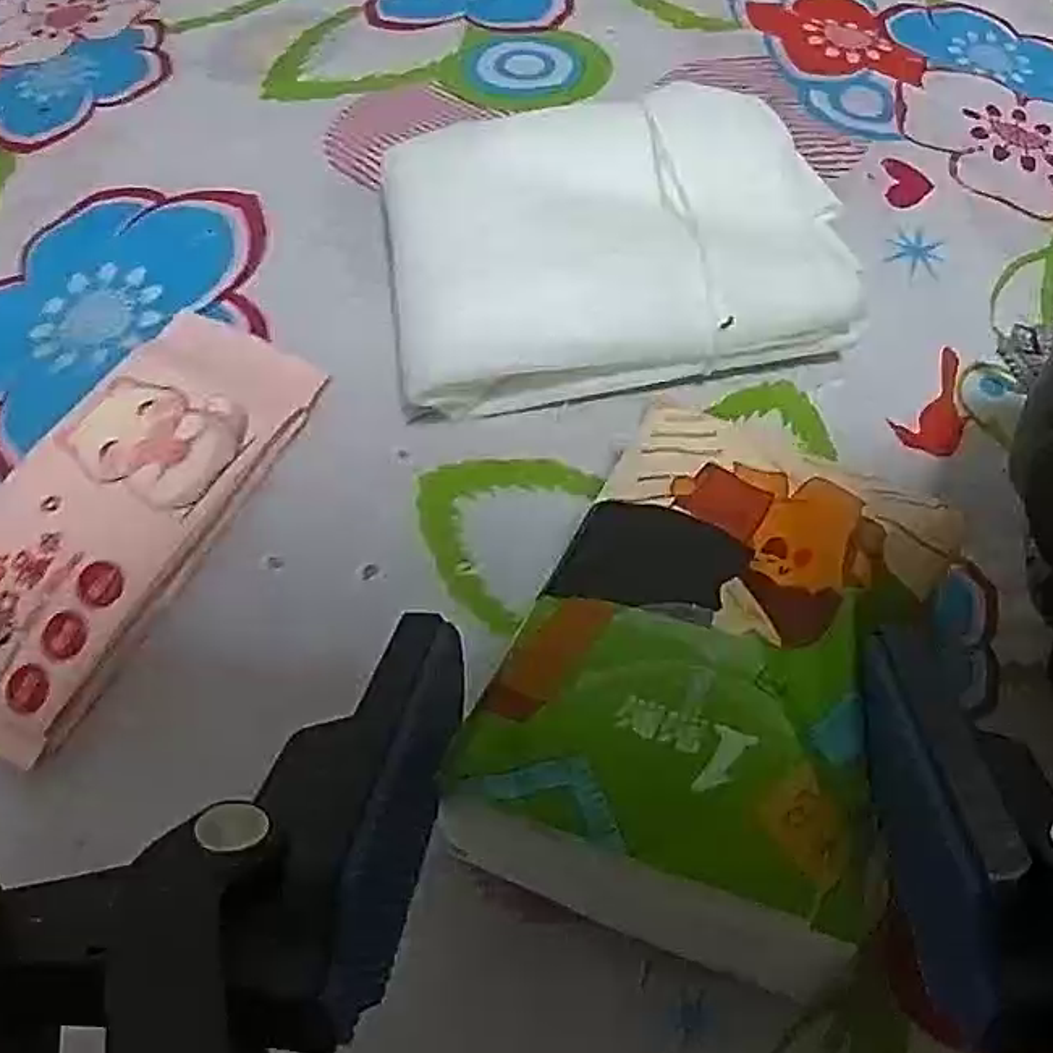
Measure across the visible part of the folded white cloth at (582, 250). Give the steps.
Physical size: about 8.9 cm
Edge pixels: (392, 284), (838, 205)
Size in the image = sqrt((838 - 392)^2 + (284 - 205)^2) = 453 px
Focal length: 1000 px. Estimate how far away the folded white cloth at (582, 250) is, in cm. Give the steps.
Depth = focal length * physical size / size in the image = 1000 * 8.9 / 453 = 19.6 cm
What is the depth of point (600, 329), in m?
0.170
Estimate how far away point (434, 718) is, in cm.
10.3
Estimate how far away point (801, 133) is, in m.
0.253
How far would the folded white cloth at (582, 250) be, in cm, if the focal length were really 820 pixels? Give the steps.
Depth = focal length * physical size / size in the image = 820 * 8.9 / 453 = 16.1 cm
